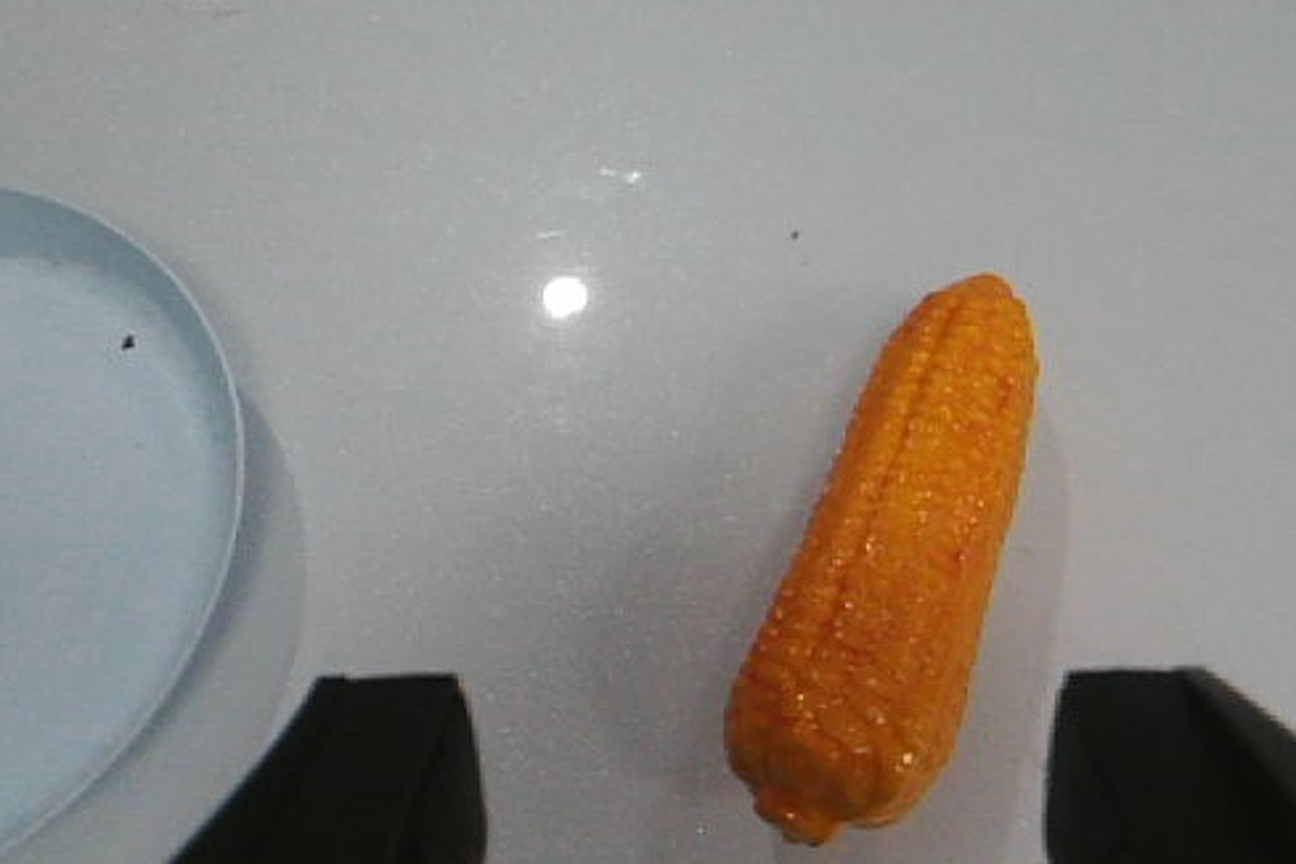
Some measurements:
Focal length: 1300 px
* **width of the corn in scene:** 0.040 m
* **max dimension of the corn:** 0.133 m
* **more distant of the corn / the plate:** the plate
